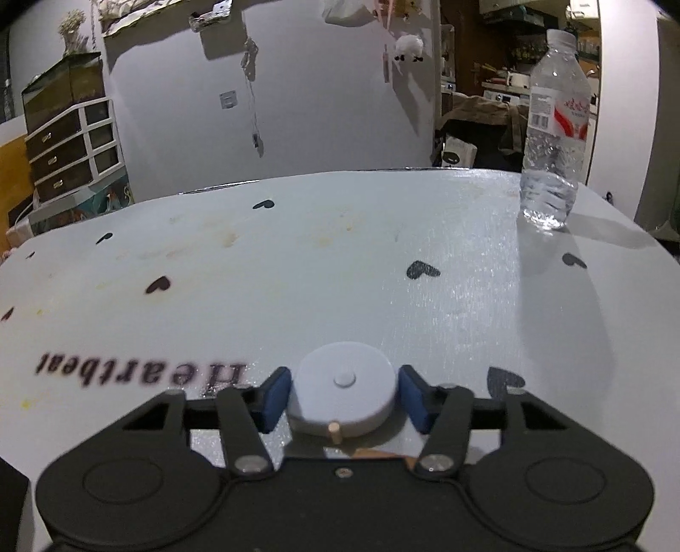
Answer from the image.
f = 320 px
Out of the spot at column 395, row 178 and the spot at column 210, row 47, which is closer in?
Answer: The spot at column 395, row 178
I need to know: is the spot at column 191, row 410 over 5.9 inches from the camera? Write 1 for yes and 0 for no.
Answer: 0
I want to know how far the spot at column 375, row 58 is from the camera.
Answer: 30.2 inches
Give me the direct distance from the spot at column 191, row 410 to the spot at column 410, row 425.
Answer: 4.2 inches
